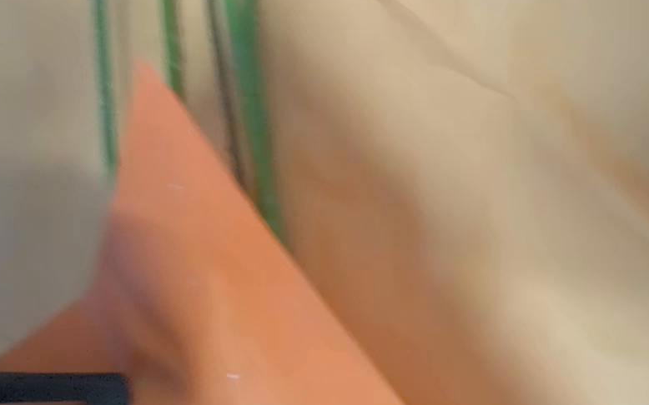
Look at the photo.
I'd like the distance from the camera to pixel x=588, y=213. Report lengths in centimetres.
Answer:
15.3 cm
What's the depth of pixel x=72, y=237 in this frame, in centimetres?
Answer:
28.2 cm
Is pixel x=69, y=112 at a shallower depth than pixel x=581, y=66? True or false?
Answer:
false
